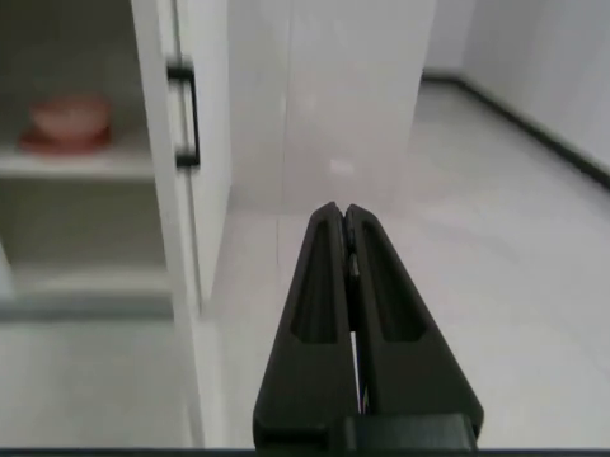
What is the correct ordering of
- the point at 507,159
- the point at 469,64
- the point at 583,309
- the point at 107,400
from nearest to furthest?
the point at 107,400 → the point at 583,309 → the point at 507,159 → the point at 469,64

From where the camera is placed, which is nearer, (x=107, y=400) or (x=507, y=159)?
(x=107, y=400)

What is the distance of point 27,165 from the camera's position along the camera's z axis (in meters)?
0.778

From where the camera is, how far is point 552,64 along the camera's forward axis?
201.5 cm

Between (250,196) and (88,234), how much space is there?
536 millimetres

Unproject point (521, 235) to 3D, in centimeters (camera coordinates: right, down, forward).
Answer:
(73.7, 2.6, 137.7)

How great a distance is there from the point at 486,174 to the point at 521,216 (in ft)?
1.038

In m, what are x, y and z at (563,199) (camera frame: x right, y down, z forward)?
(1.019, -0.111, 1.588)

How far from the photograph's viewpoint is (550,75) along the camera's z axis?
2.028 meters

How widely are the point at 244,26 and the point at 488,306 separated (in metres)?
1.027

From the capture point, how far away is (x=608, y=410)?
85.2cm

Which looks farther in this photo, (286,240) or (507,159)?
(507,159)

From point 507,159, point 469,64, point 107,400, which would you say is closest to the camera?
point 107,400

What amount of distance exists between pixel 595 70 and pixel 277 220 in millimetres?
1573

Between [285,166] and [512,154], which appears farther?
[512,154]

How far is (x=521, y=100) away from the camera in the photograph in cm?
224.5

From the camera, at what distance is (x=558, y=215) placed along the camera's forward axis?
1491 mm

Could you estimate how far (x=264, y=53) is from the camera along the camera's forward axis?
120.6cm

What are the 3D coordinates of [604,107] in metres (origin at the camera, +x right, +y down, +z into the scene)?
(1.289, -0.523, 1.728)

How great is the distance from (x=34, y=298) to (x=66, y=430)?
34.0 centimetres

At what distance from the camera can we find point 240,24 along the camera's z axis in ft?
3.797

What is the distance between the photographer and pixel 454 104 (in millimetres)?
2399

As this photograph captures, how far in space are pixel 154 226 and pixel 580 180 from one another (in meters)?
1.709
